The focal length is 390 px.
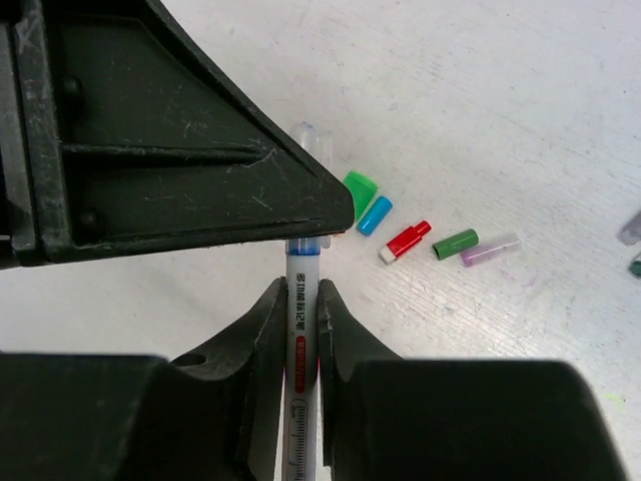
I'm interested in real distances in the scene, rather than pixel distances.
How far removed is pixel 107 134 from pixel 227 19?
0.323 metres

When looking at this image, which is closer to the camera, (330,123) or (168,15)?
(168,15)

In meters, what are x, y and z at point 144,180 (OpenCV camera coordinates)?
(-0.044, -0.016, 0.098)

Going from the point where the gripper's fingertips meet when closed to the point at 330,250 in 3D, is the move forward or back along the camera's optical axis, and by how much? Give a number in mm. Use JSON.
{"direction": "forward", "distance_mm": 152}

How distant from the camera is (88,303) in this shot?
12.86 inches

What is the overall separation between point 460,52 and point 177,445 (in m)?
0.349

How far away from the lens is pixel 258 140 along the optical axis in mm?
113

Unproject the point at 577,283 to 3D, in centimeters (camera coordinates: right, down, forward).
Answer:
(17.7, 2.5, 26.8)

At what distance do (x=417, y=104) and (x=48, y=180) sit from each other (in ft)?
0.936

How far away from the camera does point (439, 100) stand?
1.015 ft

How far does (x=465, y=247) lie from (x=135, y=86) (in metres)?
0.237

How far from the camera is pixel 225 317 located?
0.305 m

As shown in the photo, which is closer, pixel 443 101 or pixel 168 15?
pixel 168 15

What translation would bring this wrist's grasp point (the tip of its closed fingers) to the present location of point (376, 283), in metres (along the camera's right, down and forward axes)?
(0.047, 0.011, 0.141)

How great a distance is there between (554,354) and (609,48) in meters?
0.233

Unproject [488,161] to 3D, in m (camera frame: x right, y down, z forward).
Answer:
(0.126, -0.064, 0.294)

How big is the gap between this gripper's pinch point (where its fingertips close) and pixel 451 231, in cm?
17.5

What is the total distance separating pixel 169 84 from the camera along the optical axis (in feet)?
0.334

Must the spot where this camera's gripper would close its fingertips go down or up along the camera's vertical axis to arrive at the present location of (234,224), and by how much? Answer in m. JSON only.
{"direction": "up", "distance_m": 0.023}

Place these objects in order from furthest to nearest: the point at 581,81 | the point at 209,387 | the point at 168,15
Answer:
the point at 581,81
the point at 168,15
the point at 209,387

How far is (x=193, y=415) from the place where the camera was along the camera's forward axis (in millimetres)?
47

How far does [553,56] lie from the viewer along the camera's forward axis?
0.986ft

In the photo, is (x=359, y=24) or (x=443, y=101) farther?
(x=359, y=24)

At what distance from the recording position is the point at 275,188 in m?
0.115

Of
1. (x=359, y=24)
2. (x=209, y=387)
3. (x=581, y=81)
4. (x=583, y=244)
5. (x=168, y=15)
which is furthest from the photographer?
(x=359, y=24)

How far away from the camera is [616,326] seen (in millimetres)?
259

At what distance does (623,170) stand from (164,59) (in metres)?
0.311
